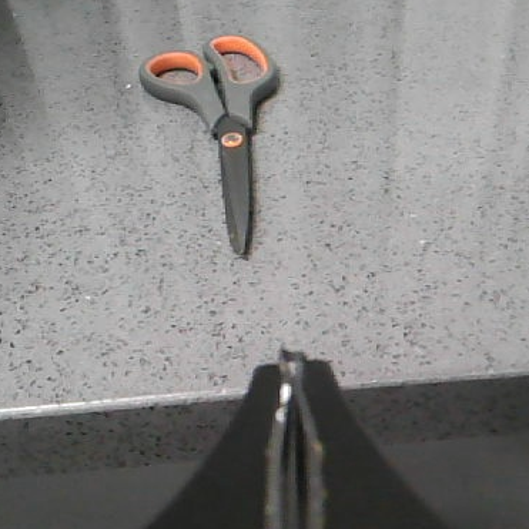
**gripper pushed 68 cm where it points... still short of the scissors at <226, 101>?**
No.

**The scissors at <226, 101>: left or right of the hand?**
My answer: left.

